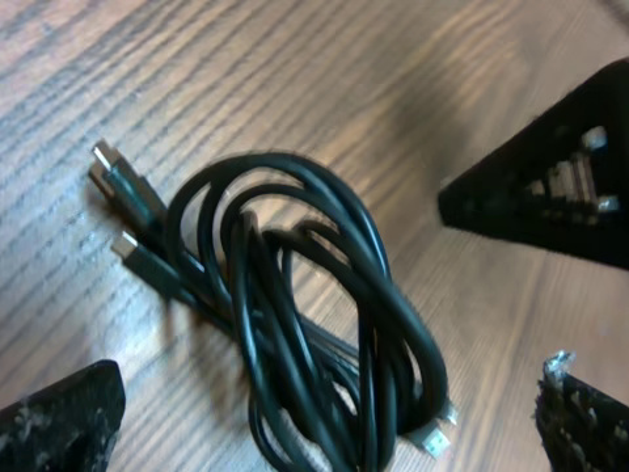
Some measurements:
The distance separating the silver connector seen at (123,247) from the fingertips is 10 cm.
